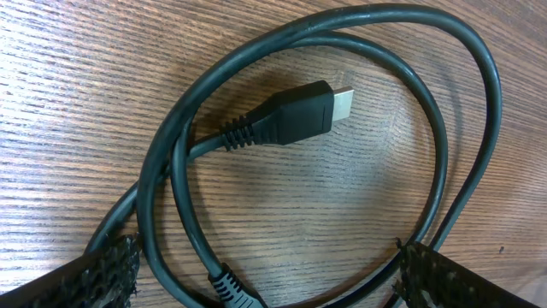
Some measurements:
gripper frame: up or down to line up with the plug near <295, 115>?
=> up
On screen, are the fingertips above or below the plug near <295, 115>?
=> below
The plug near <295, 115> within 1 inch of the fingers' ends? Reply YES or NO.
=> NO
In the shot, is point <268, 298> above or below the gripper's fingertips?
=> below
